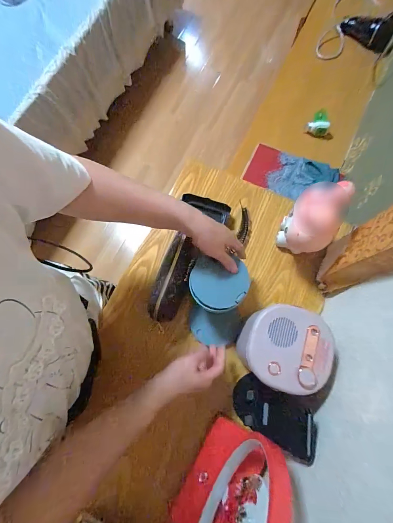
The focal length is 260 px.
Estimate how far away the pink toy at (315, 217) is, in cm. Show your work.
Edge pixels: (330, 182), (297, 254)
Physical size ≈ 14.3 cm
Size in the image = √((330 − 297)² + (254 − 182)²) = 79 px
Distance = focal length × physical size / size in the image = 260 × 14.3 / 79 = 47.1 cm
